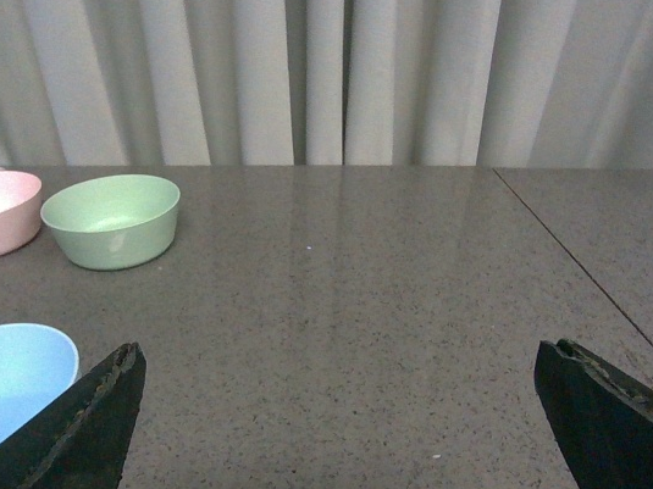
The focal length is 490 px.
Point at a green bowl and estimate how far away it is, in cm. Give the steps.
Location: (120, 232)
Edges: (44, 221), (176, 221)
Apparent size = 176 − 44 = 132 px
Real size ≈ 11.0 cm
Distance = focal length × real size ÷ apparent size = 490 × 11.0 ÷ 132 = 40.8 cm
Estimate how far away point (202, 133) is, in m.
0.62
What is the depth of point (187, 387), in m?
0.30
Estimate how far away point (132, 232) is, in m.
0.39
